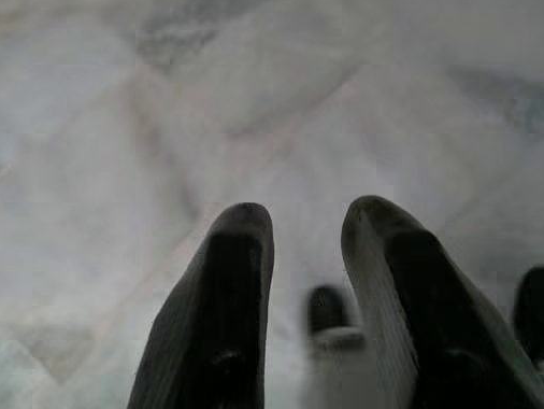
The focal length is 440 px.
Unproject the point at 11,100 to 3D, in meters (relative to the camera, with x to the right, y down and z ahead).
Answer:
(-0.459, -0.183, 0.768)

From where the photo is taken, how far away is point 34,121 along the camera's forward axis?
748mm

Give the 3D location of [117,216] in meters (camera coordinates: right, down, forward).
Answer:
(-0.243, 0.020, 0.697)

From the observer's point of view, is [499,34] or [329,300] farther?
[499,34]

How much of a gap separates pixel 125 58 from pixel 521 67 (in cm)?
69.6

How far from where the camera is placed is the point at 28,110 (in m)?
0.76

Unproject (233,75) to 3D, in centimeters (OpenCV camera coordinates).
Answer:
(-6.1, -20.6, 69.9)

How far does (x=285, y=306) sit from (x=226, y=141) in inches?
10.62

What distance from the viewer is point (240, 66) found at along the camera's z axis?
2.298ft

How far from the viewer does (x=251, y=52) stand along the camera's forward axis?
0.70 meters

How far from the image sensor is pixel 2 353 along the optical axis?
695 mm

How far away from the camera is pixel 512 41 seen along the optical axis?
78.2 centimetres

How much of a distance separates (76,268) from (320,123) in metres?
0.45

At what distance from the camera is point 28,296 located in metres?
0.70

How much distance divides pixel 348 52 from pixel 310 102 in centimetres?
11.1

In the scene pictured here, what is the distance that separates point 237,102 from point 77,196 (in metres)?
0.30

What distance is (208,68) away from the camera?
27.72 inches

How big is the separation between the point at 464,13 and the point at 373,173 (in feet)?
1.24

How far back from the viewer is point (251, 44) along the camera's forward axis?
0.70m

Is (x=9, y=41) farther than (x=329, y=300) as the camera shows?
Yes
